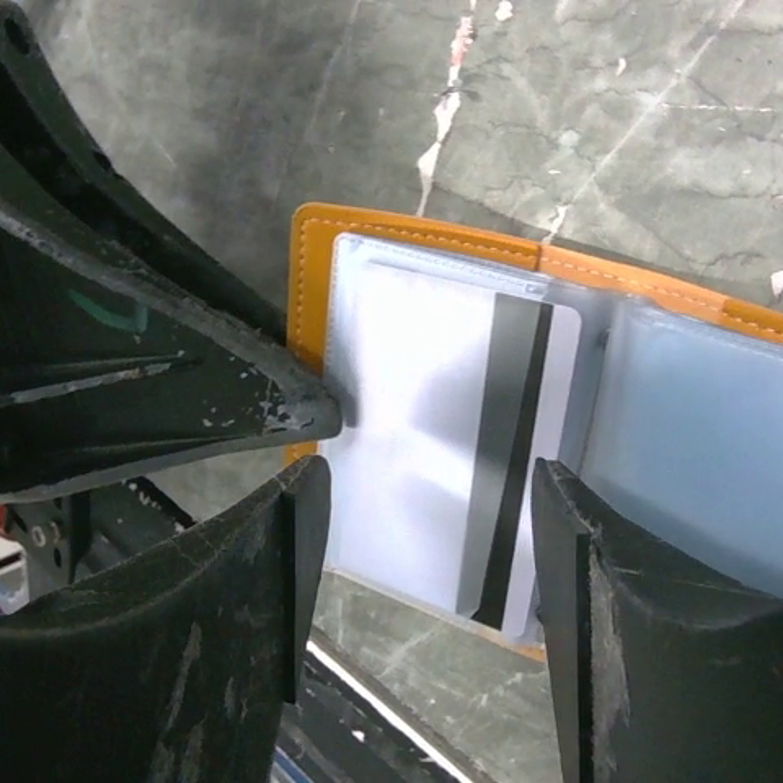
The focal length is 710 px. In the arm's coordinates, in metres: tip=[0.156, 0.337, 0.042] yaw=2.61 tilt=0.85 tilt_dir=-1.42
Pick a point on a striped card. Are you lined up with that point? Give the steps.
Striped card: pixel (472, 424)
Spot straight below the gripper: (481, 451)
Error right in the picture: about -0.003 m
Error up in the picture: about 0.007 m
Picture right, in the arm's axes = (cos(yaw), sin(yaw)) = (cos(2.61), sin(2.61)) = (-0.862, 0.507)
Picture up, in the arm's axes = (-sin(yaw), cos(yaw)) = (-0.507, -0.862)
Move = error right * picture right + error up * picture up = -0.003 * (-0.862, 0.507) + 0.007 * (-0.507, -0.862) = (-0.001, -0.008) m
Target = tip + move = (0.156, 0.337) + (-0.001, -0.008) = (0.155, 0.329) m
Distance to move = sqrt((-0.001)^2 + (-0.008)^2) = 0.008 m
Lined up (within 0.02 m)? 0.008 < 0.02, so yes
